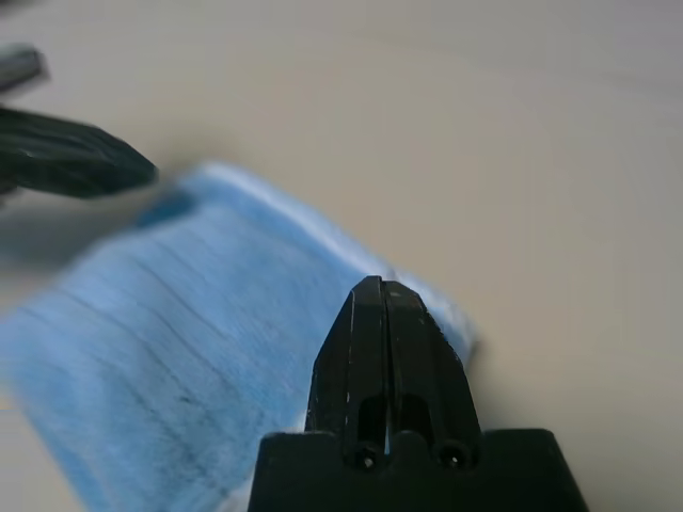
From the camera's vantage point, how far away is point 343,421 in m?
0.074

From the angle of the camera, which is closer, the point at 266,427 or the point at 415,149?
the point at 266,427

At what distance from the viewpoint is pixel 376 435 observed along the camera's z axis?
79mm

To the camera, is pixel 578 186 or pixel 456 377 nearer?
pixel 456 377

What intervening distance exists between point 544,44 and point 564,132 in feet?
0.424

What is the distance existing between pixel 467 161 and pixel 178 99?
232 mm

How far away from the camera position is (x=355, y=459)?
0.066 m

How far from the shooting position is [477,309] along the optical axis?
0.180m

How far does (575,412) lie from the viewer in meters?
0.150

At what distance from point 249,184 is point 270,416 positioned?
0.112 meters

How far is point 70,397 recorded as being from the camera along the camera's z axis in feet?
0.491

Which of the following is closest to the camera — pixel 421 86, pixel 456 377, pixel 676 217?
pixel 456 377

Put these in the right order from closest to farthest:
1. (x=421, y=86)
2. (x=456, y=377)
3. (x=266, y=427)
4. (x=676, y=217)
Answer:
1. (x=456, y=377)
2. (x=266, y=427)
3. (x=676, y=217)
4. (x=421, y=86)

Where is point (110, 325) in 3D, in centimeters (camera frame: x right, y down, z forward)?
(-8.9, 2.7, 16.4)

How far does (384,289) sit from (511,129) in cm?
20.0

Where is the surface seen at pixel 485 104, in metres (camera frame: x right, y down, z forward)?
(0.103, -0.106, 0.288)

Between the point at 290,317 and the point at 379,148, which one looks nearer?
the point at 290,317

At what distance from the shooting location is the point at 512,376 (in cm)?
16.1

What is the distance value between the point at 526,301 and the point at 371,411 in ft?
0.419

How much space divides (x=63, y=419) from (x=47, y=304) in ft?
0.184

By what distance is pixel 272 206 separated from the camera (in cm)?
19.5

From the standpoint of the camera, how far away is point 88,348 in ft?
0.522

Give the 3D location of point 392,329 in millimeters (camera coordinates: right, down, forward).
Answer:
(13, 16, 96)
